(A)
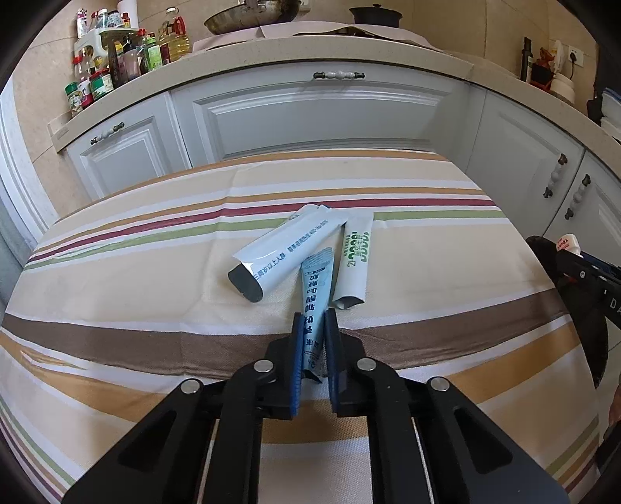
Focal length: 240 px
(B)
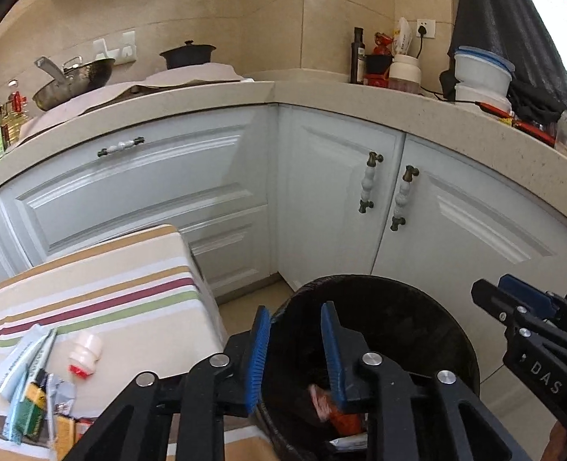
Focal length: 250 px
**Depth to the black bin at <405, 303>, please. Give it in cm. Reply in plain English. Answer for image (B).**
The depth of the black bin at <405, 303> is 31.6 centimetres.

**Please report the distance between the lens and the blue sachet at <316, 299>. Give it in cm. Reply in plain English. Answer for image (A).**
The blue sachet at <316, 299> sits 12.7 centimetres from the camera.

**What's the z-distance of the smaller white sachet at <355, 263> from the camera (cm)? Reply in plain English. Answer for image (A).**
Along the camera's viewing axis, the smaller white sachet at <355, 263> is 14.6 centimetres out.

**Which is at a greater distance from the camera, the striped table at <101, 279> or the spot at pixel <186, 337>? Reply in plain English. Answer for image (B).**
Out of the striped table at <101, 279> and the spot at pixel <186, 337>, the one further from the camera is the striped table at <101, 279>.

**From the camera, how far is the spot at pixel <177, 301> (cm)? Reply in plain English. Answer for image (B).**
The z-distance from the camera to the spot at pixel <177, 301> is 20.8 centimetres.

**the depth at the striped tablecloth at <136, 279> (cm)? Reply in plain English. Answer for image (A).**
The striped tablecloth at <136, 279> lies at roughly 15.8 centimetres from the camera.

